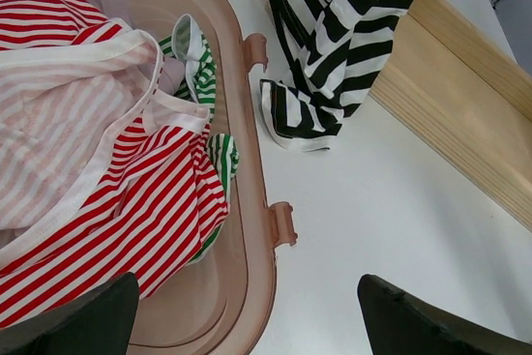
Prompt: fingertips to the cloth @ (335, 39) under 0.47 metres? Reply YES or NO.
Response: YES

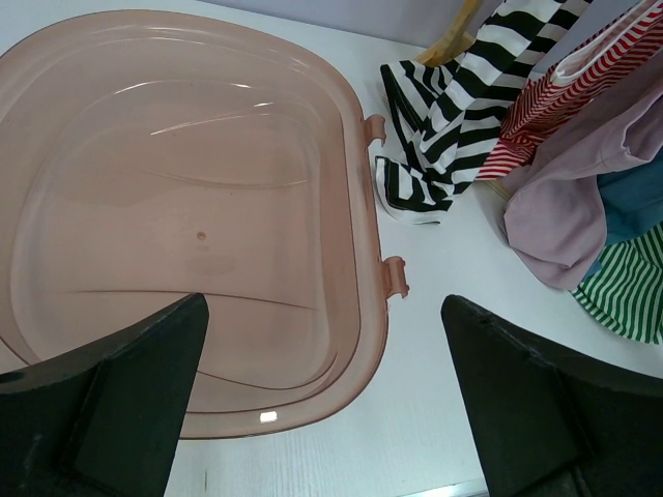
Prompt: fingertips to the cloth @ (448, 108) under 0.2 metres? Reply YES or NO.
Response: NO

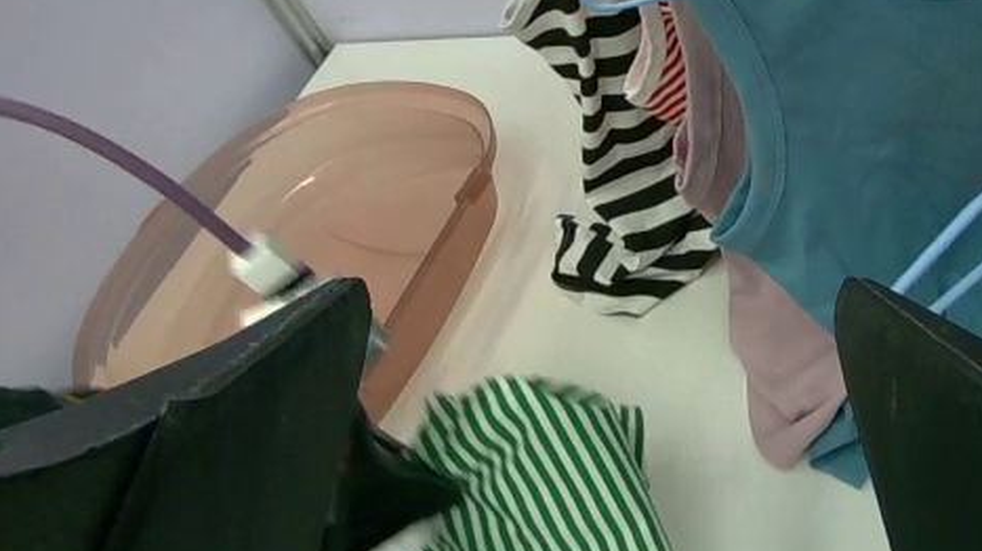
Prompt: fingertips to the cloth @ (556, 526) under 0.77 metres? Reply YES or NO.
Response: YES

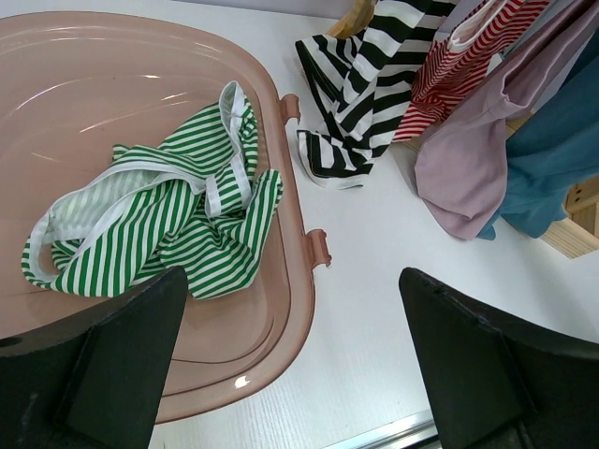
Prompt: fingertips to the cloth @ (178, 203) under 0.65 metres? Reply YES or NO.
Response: YES

